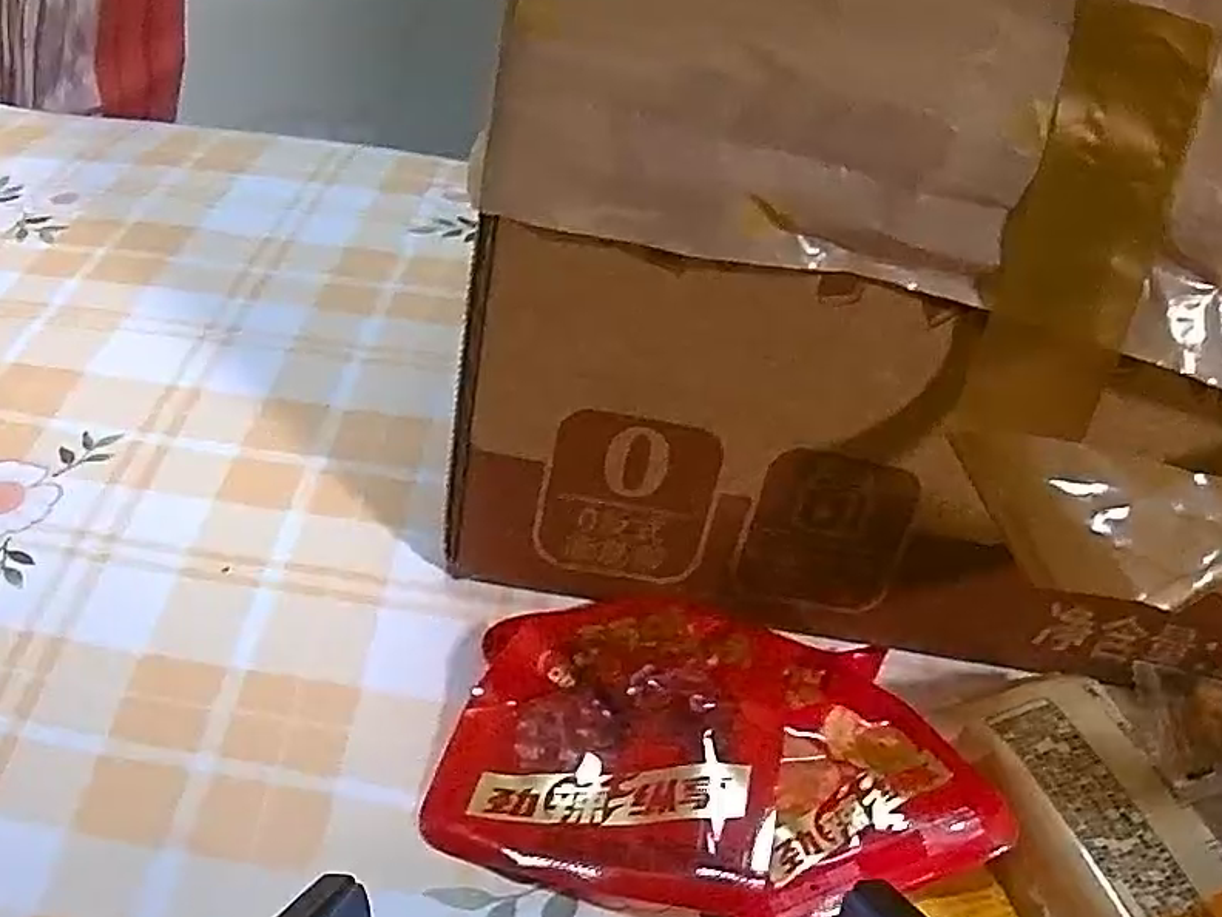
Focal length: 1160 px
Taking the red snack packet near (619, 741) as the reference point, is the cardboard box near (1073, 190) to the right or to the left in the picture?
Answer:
right
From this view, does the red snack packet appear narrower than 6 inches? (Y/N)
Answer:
Y
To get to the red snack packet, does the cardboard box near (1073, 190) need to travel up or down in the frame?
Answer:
down
